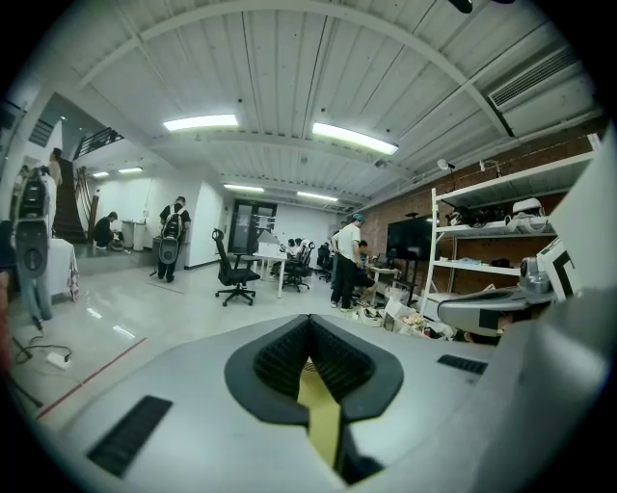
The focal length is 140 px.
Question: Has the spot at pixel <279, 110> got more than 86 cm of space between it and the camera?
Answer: Yes.

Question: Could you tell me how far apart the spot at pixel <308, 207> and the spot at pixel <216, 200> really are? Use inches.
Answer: Around 133.5 in, point to point.

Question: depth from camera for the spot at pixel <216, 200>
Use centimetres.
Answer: The depth is 435.4 cm.

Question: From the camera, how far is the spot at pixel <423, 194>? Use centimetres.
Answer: 268.6 cm.

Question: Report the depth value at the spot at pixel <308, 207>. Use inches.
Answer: Approximately 228.5 in.

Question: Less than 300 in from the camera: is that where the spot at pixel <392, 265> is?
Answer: Yes.

